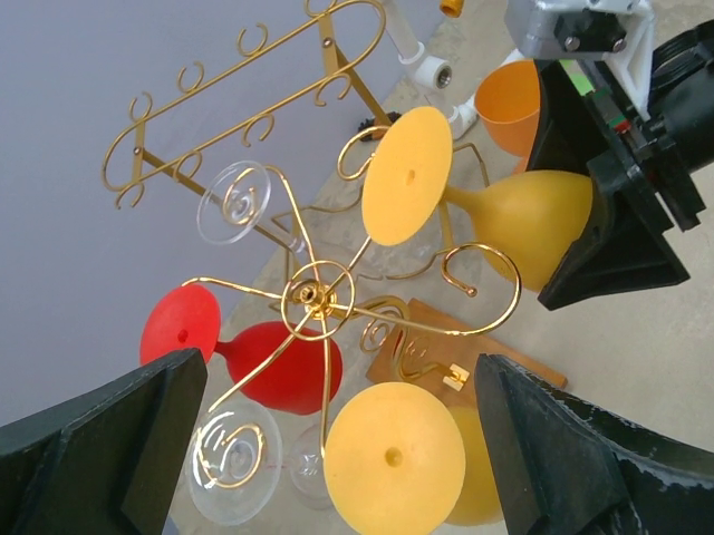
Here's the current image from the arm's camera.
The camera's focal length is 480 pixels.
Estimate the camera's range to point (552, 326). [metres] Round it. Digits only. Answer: 0.55
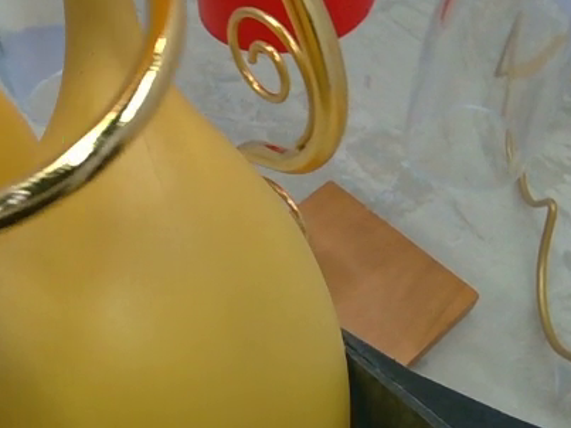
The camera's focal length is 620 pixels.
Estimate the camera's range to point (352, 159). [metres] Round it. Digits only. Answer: 0.47
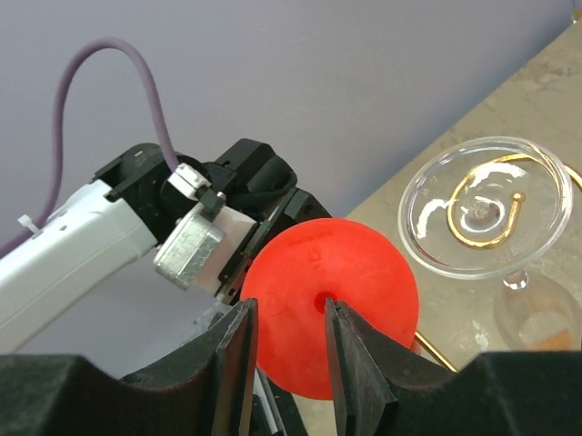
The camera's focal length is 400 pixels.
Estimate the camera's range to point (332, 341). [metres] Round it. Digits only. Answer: 0.13
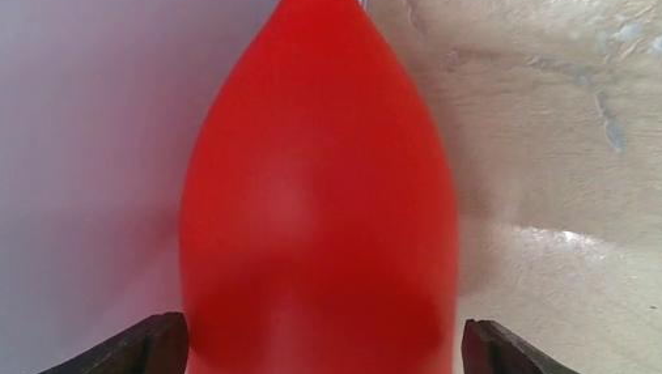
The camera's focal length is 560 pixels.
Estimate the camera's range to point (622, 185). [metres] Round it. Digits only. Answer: 0.16
